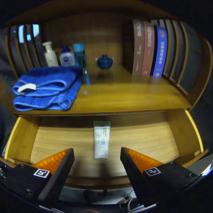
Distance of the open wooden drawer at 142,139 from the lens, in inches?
10.0

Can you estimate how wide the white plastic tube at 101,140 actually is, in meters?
0.041

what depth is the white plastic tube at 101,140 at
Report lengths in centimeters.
25.5

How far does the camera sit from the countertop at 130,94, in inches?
9.2

